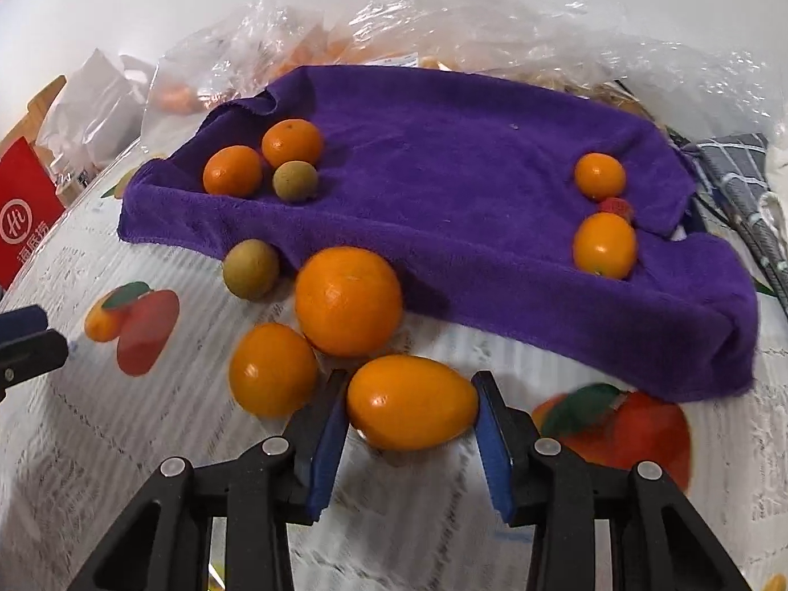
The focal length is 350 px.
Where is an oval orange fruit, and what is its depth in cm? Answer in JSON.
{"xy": [413, 402], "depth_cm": 9.8}
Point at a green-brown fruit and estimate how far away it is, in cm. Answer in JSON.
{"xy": [250, 268], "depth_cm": 14.0}
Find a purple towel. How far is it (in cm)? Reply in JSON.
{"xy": [461, 177], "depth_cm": 20.4}
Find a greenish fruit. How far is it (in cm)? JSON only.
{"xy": [294, 181], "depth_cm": 18.2}
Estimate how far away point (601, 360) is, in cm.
12.7
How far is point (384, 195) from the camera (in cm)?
19.4
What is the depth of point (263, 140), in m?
0.197
